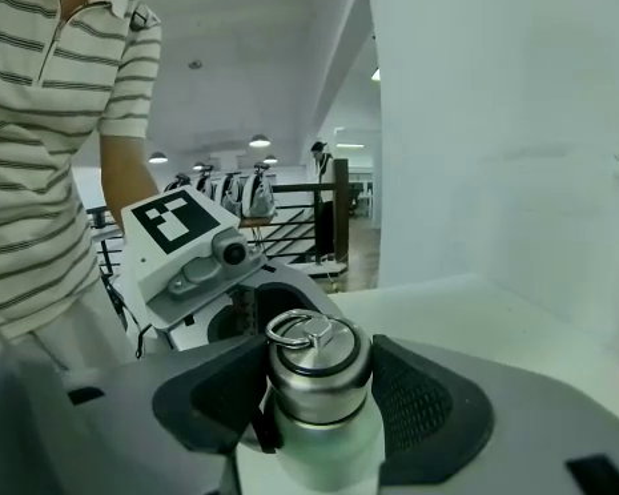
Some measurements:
For the point at (441,166) versus the lid at pixel (317,367), the deeper object is the point at (441,166).
The point at (213,159) is at a depth of 4290 mm.
The camera sees the point at (329,326) at a depth of 87 mm.
